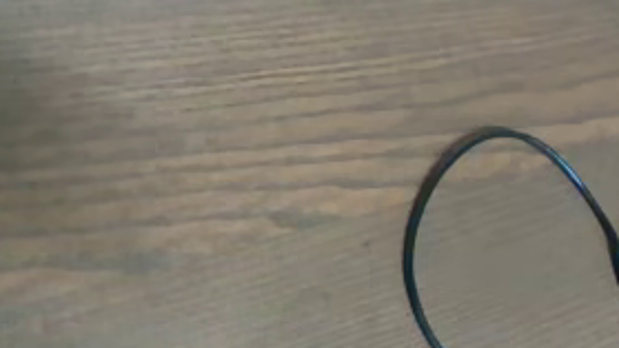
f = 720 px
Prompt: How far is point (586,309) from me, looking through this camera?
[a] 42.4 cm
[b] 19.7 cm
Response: a

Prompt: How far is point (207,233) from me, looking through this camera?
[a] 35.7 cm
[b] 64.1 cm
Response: a

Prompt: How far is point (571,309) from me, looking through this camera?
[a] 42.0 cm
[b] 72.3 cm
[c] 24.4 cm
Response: a

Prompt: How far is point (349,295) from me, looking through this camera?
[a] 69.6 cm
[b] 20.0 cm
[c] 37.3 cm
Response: c

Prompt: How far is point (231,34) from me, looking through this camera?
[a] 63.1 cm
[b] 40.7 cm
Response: b

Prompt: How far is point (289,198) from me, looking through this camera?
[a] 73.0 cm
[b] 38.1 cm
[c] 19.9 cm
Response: b

